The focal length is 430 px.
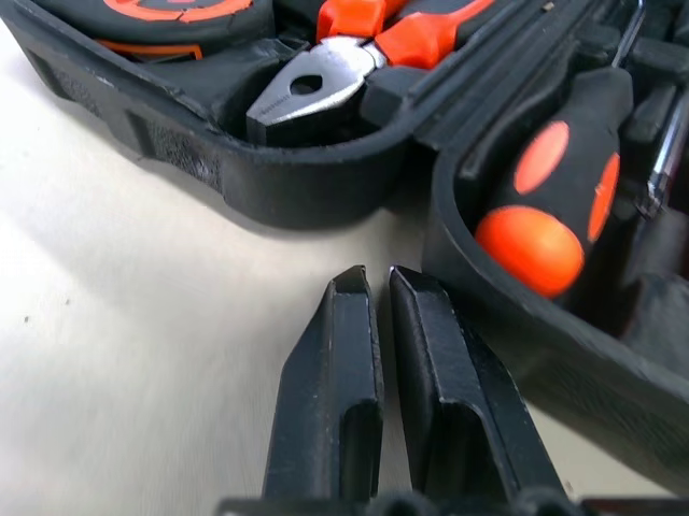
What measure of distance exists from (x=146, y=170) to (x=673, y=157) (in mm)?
143

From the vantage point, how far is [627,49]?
130mm

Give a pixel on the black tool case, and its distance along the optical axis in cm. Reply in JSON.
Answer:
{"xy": [323, 188], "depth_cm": 9.6}

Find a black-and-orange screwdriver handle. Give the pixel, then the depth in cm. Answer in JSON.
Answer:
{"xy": [556, 184], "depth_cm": 9.1}

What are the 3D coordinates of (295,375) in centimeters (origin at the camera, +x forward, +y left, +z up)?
(6.4, 0.7, -1.8)

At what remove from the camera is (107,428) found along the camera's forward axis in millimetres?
84

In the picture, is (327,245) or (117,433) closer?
(117,433)

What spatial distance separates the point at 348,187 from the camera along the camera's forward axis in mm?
98

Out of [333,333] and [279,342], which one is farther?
[279,342]

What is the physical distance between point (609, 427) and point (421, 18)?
0.363 feet

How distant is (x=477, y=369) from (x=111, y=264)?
0.290ft

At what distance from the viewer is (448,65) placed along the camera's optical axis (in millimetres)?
107

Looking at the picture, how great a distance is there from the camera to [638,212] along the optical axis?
4.12 inches

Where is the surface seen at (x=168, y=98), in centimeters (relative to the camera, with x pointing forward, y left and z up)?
(9.8, 4.1, 3.7)

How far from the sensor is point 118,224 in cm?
11.1

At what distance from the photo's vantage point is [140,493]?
0.256 ft

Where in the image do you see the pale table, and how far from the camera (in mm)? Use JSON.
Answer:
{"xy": [120, 323], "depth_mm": 96}

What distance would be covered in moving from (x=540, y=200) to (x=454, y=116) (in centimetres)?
2.9

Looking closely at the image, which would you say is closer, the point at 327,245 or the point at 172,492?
the point at 172,492

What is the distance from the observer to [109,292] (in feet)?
0.328
